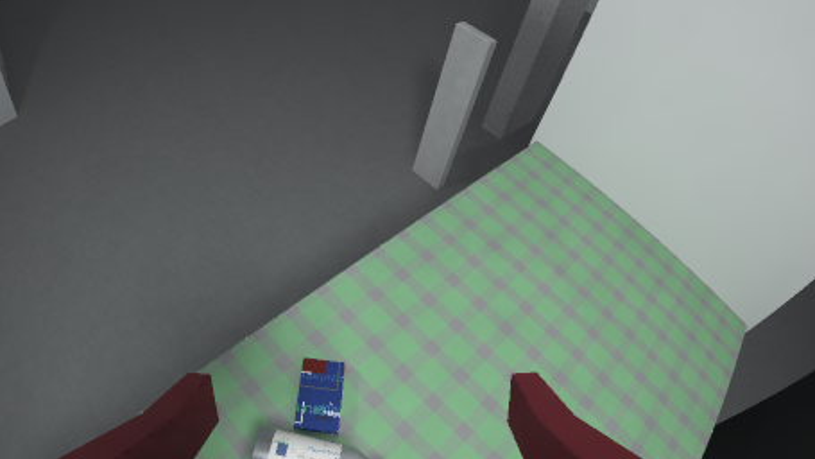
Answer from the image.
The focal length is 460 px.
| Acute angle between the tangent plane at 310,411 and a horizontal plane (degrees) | 0 degrees |
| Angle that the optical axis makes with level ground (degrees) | 49 degrees |
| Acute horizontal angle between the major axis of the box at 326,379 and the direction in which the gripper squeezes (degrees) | 87 degrees |
